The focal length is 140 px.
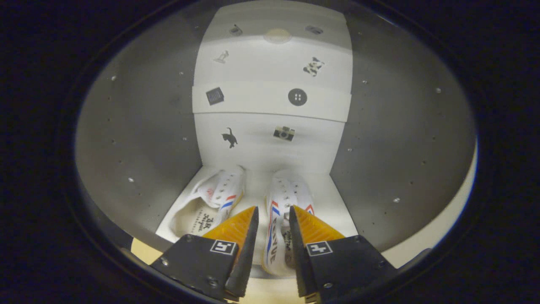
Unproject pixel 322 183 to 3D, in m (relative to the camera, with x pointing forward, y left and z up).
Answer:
(0.290, -0.110, -0.078)

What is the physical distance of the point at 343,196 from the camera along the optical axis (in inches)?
9.54

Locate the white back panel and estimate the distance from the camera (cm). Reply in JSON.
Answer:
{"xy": [270, 148], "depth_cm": 29.8}

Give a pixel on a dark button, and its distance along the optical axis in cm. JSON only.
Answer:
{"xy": [297, 96], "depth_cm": 24.5}

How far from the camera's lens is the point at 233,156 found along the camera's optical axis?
31.0 centimetres

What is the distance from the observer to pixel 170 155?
19.9 cm

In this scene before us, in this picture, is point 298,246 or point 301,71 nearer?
point 298,246

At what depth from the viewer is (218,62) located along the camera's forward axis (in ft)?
0.67

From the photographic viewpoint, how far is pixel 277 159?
312 millimetres

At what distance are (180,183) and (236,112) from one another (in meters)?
0.21

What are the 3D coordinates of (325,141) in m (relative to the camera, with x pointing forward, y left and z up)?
(0.289, -0.117, 0.030)

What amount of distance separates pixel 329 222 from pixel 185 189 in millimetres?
293

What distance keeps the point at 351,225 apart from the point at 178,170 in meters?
0.35

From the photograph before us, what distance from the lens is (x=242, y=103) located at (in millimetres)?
252

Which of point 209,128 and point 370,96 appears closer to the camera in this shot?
point 370,96

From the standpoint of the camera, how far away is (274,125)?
27.4 centimetres

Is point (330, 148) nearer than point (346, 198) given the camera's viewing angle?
No

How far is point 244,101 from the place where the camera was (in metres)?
0.25

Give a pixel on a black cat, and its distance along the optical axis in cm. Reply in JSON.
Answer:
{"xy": [229, 137], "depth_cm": 28.8}

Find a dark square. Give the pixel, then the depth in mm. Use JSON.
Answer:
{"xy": [214, 96], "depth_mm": 243}

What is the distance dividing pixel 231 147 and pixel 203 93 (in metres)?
0.16

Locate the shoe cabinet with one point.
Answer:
(139, 139)
